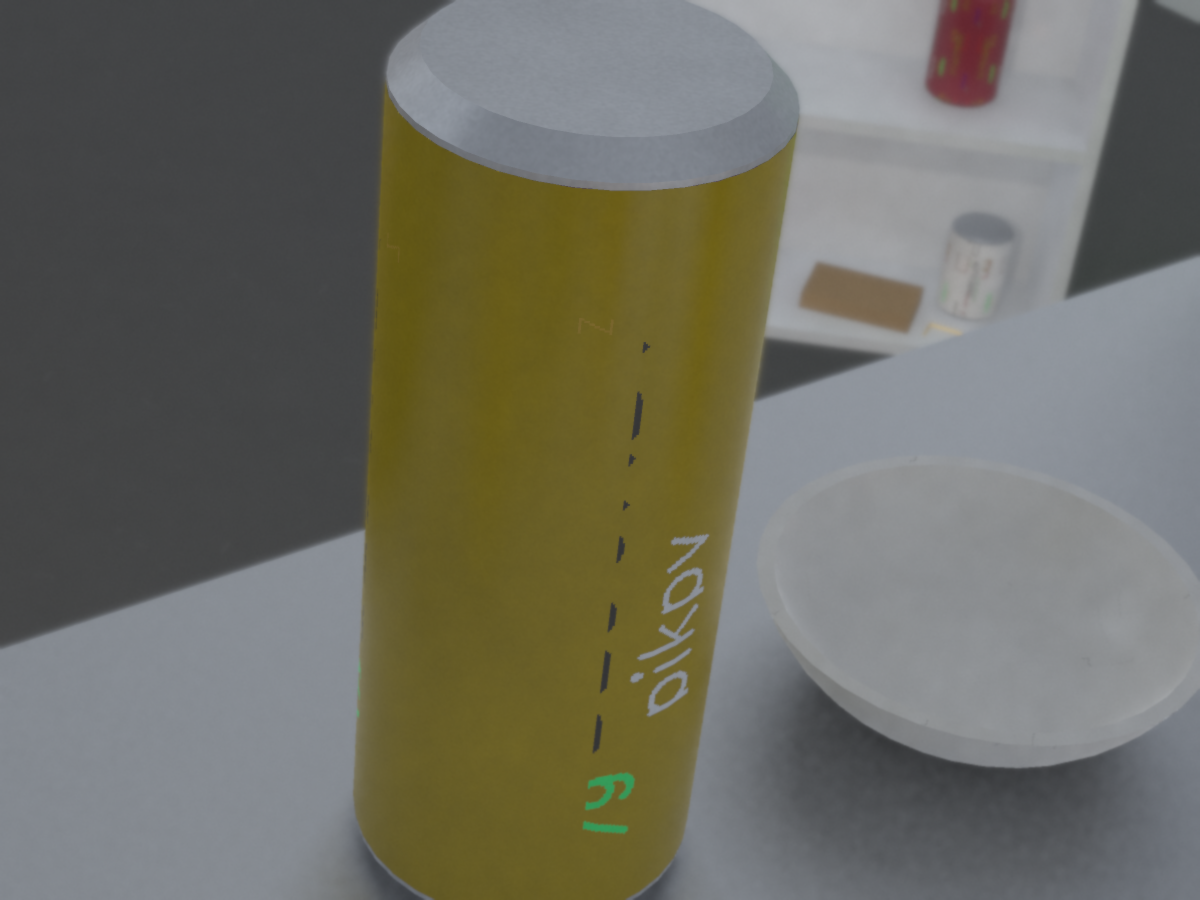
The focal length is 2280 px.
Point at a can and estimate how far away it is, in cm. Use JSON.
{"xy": [558, 432], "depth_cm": 29.0}
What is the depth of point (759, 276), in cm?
29.3
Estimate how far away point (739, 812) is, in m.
0.37
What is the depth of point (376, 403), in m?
0.31
